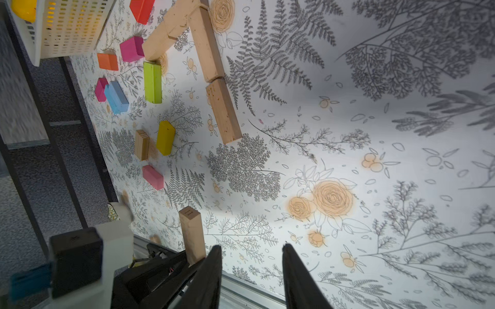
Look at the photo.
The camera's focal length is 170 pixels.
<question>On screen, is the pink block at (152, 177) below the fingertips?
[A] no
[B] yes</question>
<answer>A</answer>
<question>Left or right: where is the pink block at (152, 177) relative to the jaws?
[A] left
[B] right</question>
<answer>A</answer>
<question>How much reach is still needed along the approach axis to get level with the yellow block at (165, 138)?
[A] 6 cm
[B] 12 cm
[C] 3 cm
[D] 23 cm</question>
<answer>D</answer>
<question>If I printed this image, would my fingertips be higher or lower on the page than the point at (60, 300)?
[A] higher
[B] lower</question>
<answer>A</answer>
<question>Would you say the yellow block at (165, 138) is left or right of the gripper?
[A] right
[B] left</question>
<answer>B</answer>
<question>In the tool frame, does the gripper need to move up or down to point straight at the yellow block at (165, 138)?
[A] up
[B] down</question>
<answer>B</answer>
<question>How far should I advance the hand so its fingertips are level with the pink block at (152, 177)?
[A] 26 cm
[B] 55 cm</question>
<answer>A</answer>
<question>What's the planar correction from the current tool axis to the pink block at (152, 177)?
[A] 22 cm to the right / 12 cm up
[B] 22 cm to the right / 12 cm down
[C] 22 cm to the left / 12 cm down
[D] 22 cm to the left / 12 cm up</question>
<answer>C</answer>
